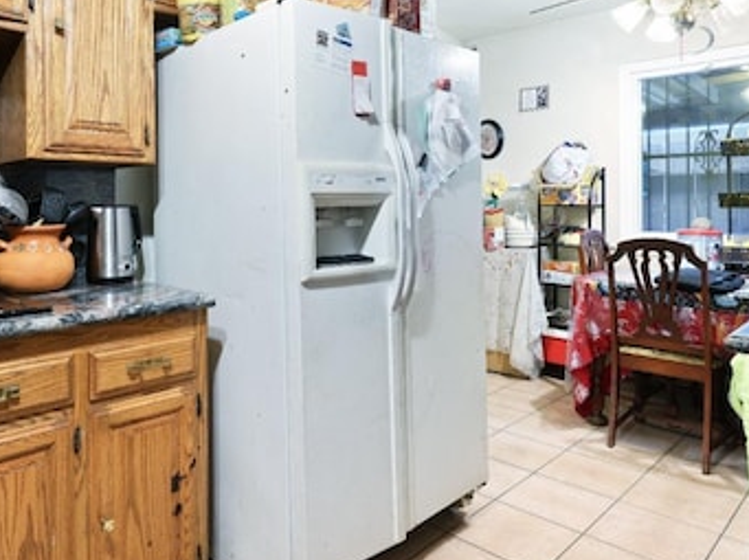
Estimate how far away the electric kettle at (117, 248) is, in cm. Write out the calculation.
Opposite edges: (113, 204), (113, 283)
True span ≈ 25.8 cm
Span in pixels = 283 - 204 = 79 px
Focal length ≈ 570 px
Depth = focal length × true span / span in pixels = 570 × 25.8 / 79 = 186.2 cm
